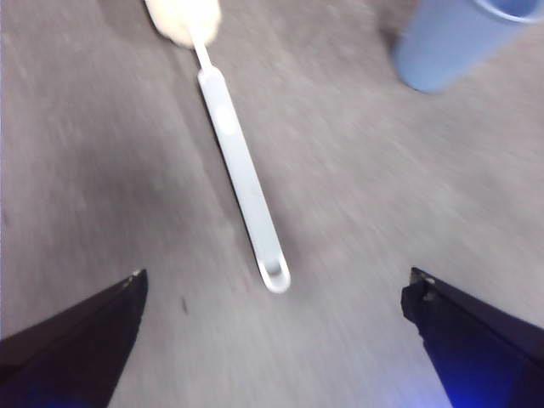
Does the grey handle @ (270,261) fit in 1.7 inches of space side to side? Answer: yes
Measure the grey handle @ (270,261) for me, longest side. No need to be exact. Don't use digits. Answer: seven inches
